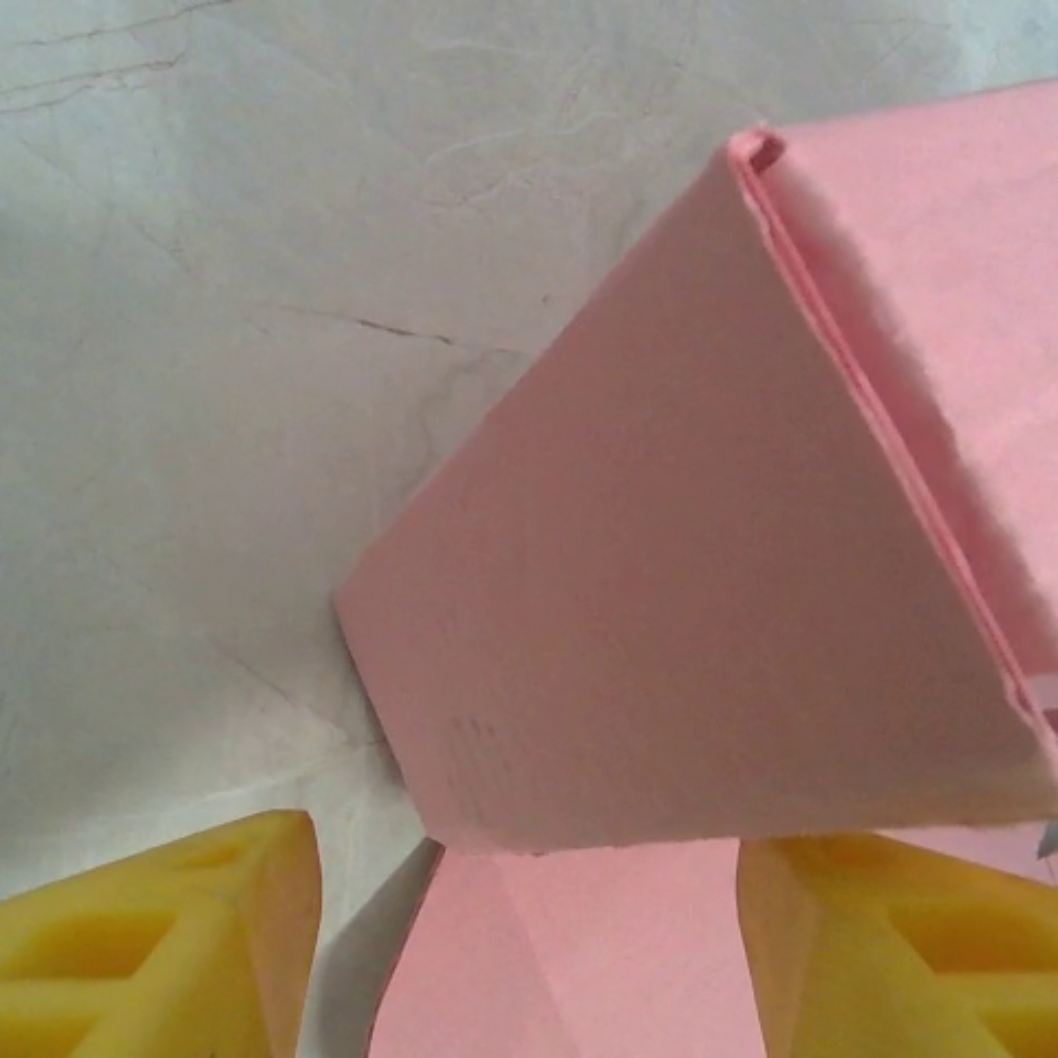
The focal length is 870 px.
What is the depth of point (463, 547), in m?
0.096
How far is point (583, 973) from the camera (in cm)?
14.9
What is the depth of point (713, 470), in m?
0.064
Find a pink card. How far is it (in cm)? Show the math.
Location: (794, 556)
Edge pixels: (776, 135), (816, 830)
Size in pixels = √((816 - 776)² + (830 - 135)²) = 696 px
Physical size ≈ 5.0 cm
Distance = focal length × physical size / size in pixels = 870 × 5.0 / 696 = 6.2 cm
